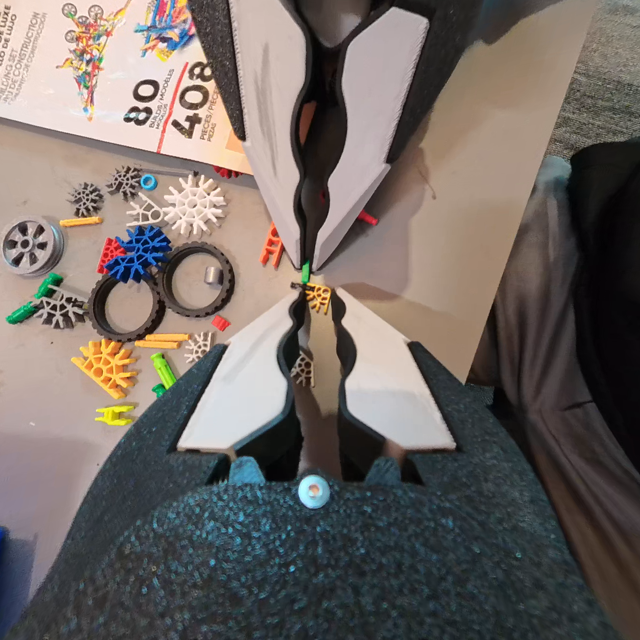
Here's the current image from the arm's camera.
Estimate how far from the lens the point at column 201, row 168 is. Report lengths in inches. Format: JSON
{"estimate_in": 7}
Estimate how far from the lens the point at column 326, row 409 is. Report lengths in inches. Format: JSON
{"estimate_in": 6}
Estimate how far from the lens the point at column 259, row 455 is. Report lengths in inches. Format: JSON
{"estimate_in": 3}
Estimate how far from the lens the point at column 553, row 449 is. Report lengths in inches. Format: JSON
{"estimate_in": 9}
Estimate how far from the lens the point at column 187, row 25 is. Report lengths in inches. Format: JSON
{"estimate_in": 7}
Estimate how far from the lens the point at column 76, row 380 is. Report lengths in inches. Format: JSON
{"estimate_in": 6}
